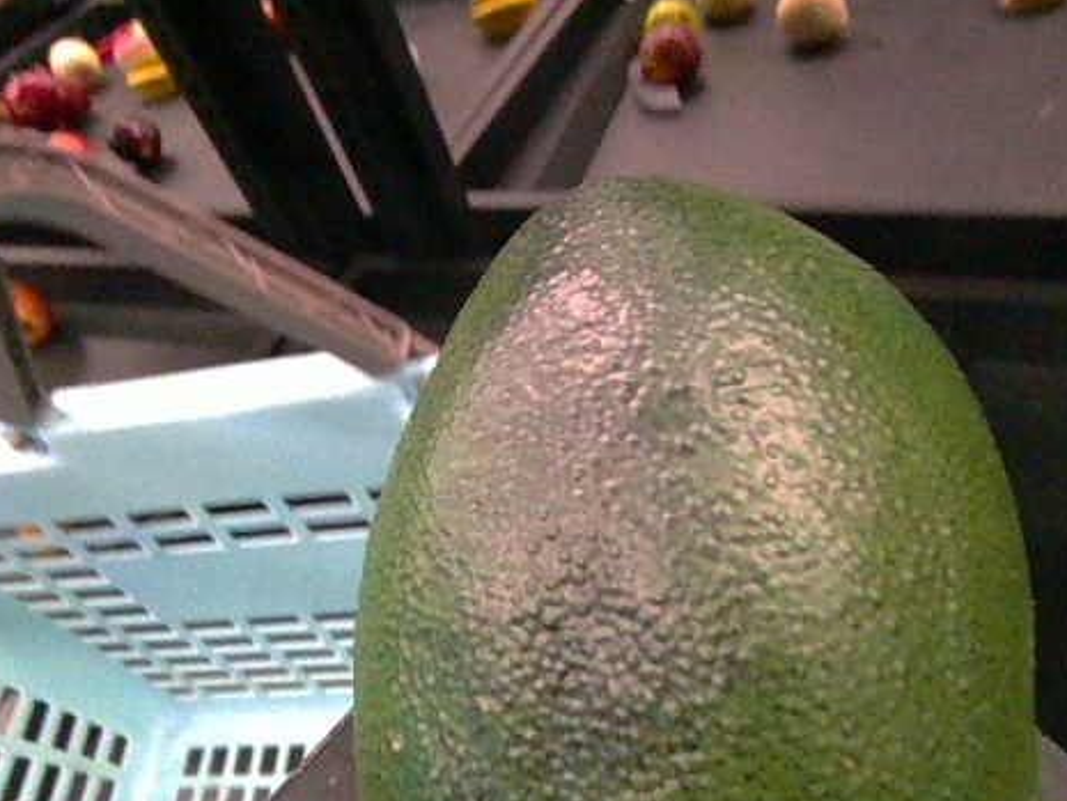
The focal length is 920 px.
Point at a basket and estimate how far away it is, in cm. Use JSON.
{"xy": [113, 609], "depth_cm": 36.0}
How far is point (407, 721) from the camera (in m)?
0.066
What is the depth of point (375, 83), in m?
0.855
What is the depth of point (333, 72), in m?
0.835
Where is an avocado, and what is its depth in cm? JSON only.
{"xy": [696, 620], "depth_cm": 6.1}
